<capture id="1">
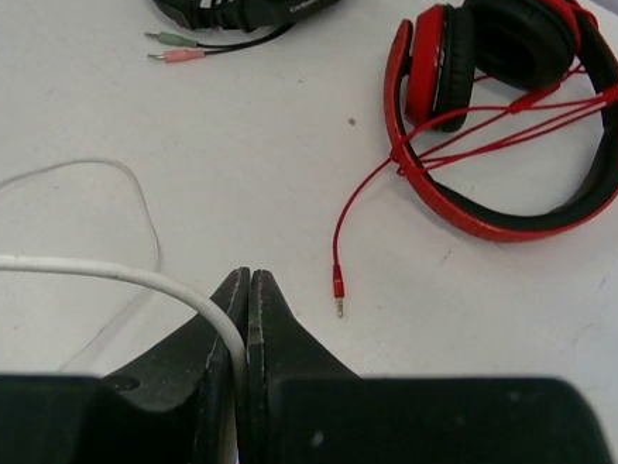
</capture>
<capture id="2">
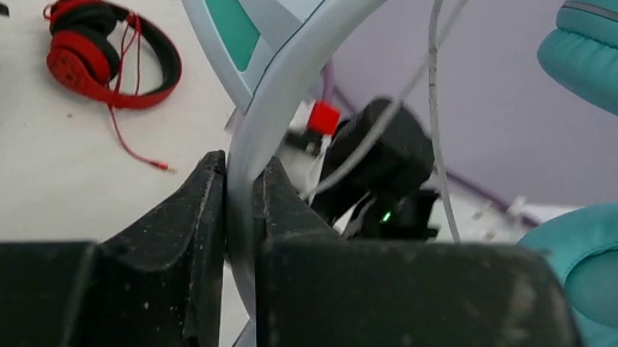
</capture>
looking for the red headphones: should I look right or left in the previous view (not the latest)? right
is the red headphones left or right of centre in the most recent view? left
